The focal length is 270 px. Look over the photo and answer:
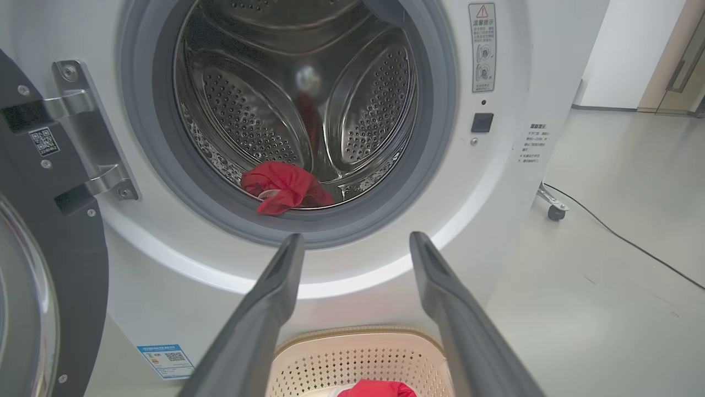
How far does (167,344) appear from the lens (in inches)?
15.98

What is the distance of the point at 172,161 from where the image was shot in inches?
10.61

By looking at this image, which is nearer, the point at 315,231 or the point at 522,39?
the point at 522,39

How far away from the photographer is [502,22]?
0.22 metres

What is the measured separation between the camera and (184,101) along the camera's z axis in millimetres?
300

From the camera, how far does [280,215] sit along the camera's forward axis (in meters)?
0.34

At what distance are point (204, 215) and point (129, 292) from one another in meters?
0.17

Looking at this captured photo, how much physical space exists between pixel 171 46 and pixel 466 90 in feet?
0.95

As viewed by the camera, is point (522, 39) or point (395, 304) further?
point (395, 304)

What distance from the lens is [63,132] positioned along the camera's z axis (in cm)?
20.8

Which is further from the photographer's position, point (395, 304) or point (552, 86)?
point (395, 304)

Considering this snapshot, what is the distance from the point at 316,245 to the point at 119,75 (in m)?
0.26

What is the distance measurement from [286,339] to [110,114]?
354 mm

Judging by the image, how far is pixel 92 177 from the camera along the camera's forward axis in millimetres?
243

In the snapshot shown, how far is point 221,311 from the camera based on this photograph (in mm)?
376

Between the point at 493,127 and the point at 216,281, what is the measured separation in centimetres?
37.5

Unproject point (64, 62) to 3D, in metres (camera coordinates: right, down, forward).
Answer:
(-0.234, -0.121, 0.201)

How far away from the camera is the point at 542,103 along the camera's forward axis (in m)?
0.26

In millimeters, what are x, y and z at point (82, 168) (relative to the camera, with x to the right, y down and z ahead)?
(-244, -38, 230)

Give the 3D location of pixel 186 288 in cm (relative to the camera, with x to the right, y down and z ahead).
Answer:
(-21.7, 10.0, 34.4)

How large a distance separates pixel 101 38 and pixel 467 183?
37.1 centimetres
